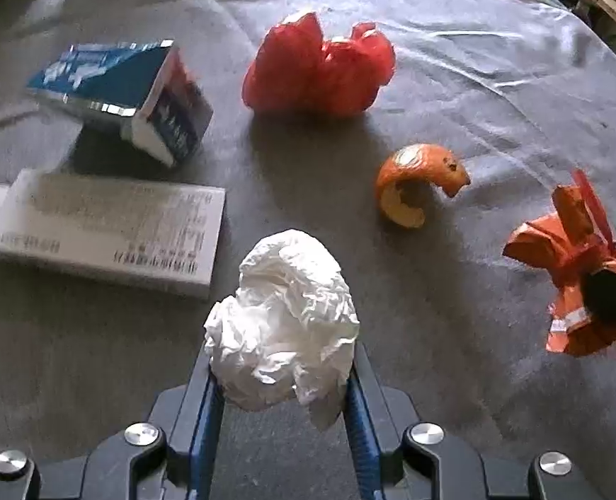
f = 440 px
**Question:** Estimate how far from the lens pixel (172, 141) is. Measure in inches. Round it. Reply in plain English.
**Answer:** 7 inches, roughly.

**Question:** What's the depth to the blue carton? Measure in inches. Round it. Reply in plain English.
**Answer:** Maybe 6 inches.

**Question:** If I'm looking through this camera, how far away is pixel (80, 399)? Measure in inches. Round it. Reply in plain English.
**Answer:** Close to 6 inches.

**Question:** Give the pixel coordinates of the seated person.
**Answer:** No seated person in view, so I can't say.

**Question:** Can you tell how far the crumpled white tissue is from the camera? Measure in inches. Round it. Reply in plain English.
**Answer:** It's 4 inches away.

**Question:** Does this frame include the orange wrapper? Write 1 for yes and 0 for no.
**Answer:** 1

**Question:** Locate a flat white box and estimate the distance from the camera (inches).
**Answer:** (109, 231), 6 inches

